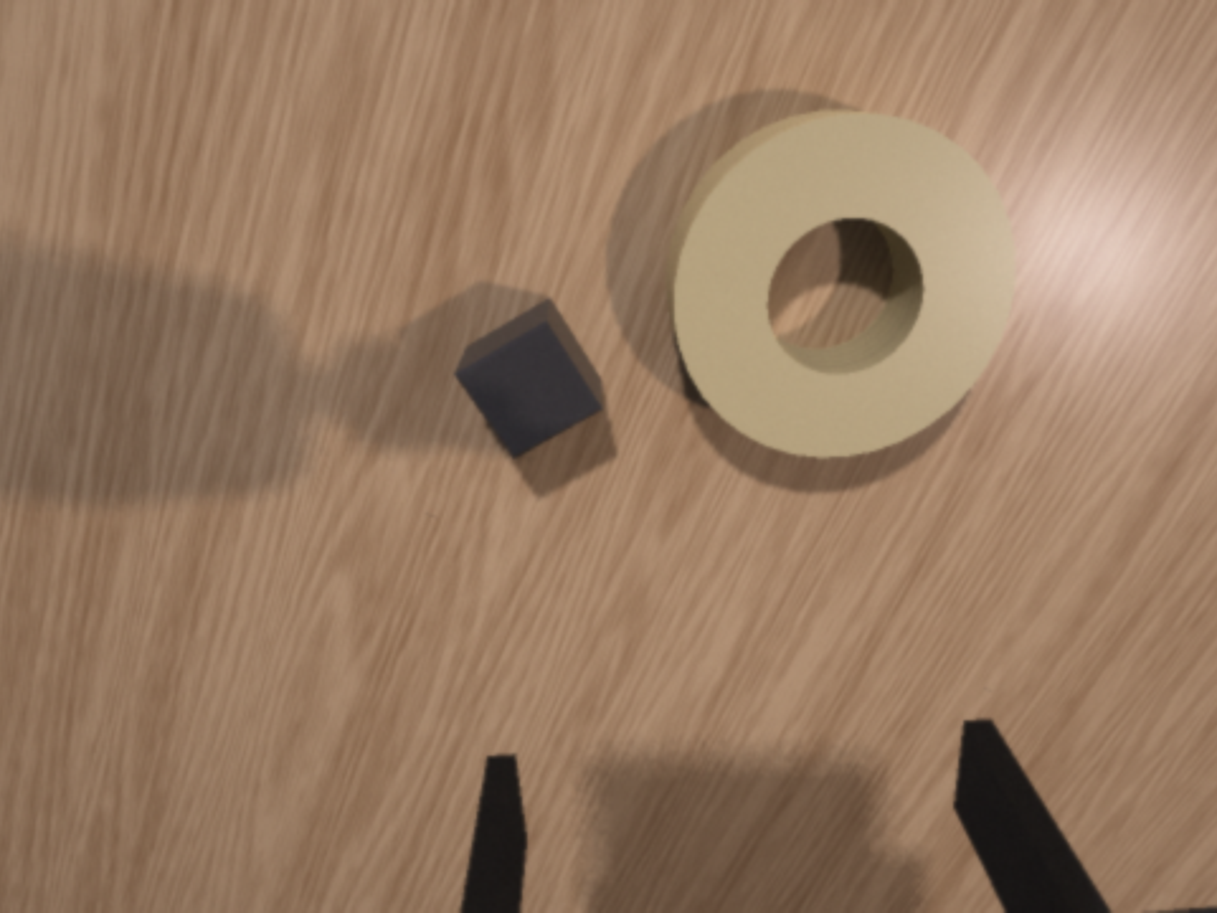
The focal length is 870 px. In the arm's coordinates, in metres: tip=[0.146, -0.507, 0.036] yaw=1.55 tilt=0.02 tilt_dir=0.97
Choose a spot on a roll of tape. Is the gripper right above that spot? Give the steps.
Roll of tape: at (919, 313)
Going straight down, the gripper lands at: (674, 480)
Offset right in the image ≈ 0.050 m
Offset up in the image ≈ 0.043 m
Image right, in the arm's axes = (cos(yaw), sin(yaw)) = (cos(1.55), sin(1.55)) = (0.021, 1.000)
Image up, in the arm's axes = (-sin(yaw), cos(yaw)) = (-1.000, 0.021)
Move = offset right × image right + offset up × image up = 0.050 × (0.021, 1.000) + 0.043 × (-1.000, 0.021) = (-0.042, 0.051) m
New position = tip + move = (0.146, -0.507) + (-0.042, 0.051) = (0.104, -0.456) m
Length of the move = √((-0.042)² + 0.051²) = 0.066 m
Lined up (within 0.02 m)? 0.066 ≥ 0.02, so no
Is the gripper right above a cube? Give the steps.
Cube: at (531, 379)
Going straight down, the gripper lands at: (674, 480)
Offset right in the image ≈ -0.030 m
Offset up in the image ≈ 0.035 m
Image right, in the arm's axes = (cos(yaw), sin(yaw)) = (cos(1.55), sin(1.55)) = (0.021, 1.000)
Image up, in the arm's axes = (-sin(yaw), cos(yaw)) = (-1.000, 0.021)
Move = offset right × image right + offset up × image up = -0.030 × (0.021, 1.000) + 0.035 × (-1.000, 0.021) = (-0.036, -0.029) m
New position = tip + move = (0.146, -0.507) + (-0.036, -0.029) = (0.110, -0.536) m
Length of the move = √((-0.036)² + (-0.029)²) = 0.046 m
Lined up (within 0.02 m)? 0.046 ≥ 0.02, so no
